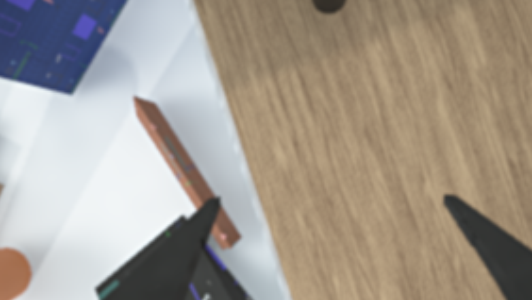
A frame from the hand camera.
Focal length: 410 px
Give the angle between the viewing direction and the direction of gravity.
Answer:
7 deg
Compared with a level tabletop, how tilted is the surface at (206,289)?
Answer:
26 deg
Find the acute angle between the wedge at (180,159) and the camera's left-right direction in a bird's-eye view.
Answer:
57 deg
